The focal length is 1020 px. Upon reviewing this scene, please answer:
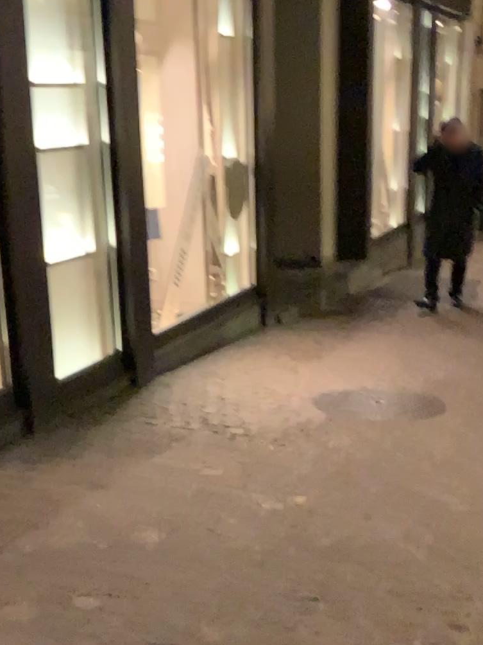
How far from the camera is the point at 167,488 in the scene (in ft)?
13.0

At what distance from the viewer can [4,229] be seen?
14.9 feet

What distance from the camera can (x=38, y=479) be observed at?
160 inches

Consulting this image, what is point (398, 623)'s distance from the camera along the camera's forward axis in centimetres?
285

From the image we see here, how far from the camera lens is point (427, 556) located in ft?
10.9

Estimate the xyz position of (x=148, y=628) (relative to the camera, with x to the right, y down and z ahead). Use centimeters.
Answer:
(-26, 86, 282)

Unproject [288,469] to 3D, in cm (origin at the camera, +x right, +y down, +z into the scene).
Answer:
(19, 61, 421)

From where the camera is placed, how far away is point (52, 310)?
4.84 m

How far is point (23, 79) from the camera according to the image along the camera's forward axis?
4541 millimetres

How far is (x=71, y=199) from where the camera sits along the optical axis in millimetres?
4904

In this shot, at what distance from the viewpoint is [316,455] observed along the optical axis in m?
4.40
